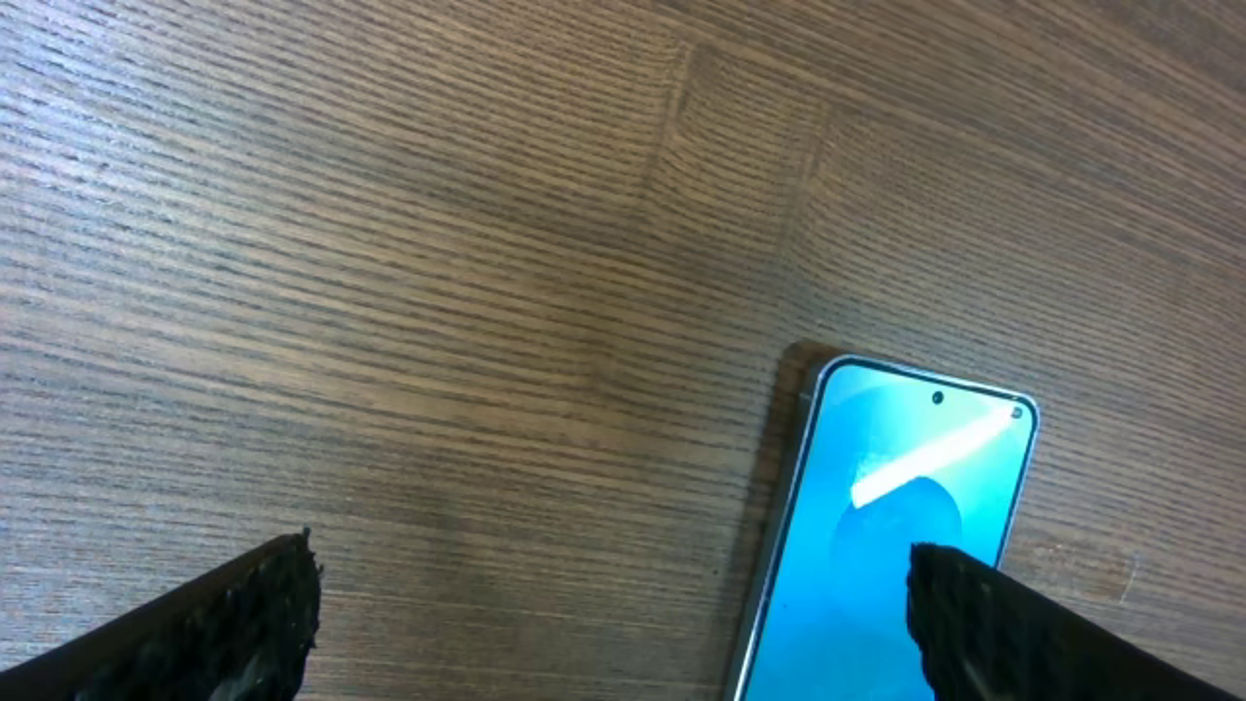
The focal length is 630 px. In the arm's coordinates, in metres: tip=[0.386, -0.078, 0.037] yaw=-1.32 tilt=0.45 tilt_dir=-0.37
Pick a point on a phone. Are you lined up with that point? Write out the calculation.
Phone: at (916, 444)
Going straight down, the gripper lands at: (558, 480)
Error right in the image: about 0.089 m
Error up in the image: about 0.005 m
Image right, in the arm's axes = (cos(yaw), sin(yaw)) = (cos(-1.32), sin(-1.32)) = (0.248, -0.969)
Image up, in the arm's axes = (-sin(yaw), cos(yaw)) = (0.969, 0.248)
Move = error right * image right + error up * image up = 0.089 * (0.248, -0.969) + 0.005 * (0.969, 0.248) = (0.027, -0.085) m
Goal = tip + move = (0.386, -0.078) + (0.027, -0.085) = (0.413, -0.163) m
Distance to move = sqrt(0.027^2 + (-0.085)^2) = 0.089 m
Lined up (within 0.02 m)? 0.089 >= 0.02, so no
